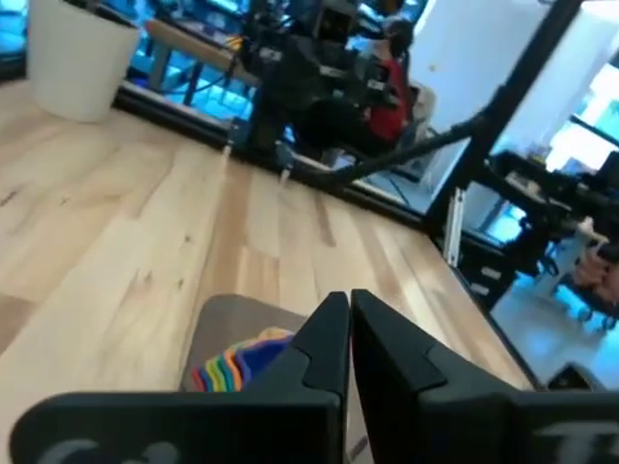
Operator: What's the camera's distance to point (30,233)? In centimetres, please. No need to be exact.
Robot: 33
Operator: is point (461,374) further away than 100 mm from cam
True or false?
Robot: False.
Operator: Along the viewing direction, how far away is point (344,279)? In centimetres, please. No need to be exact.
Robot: 51
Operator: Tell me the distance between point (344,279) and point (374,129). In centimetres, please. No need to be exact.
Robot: 210
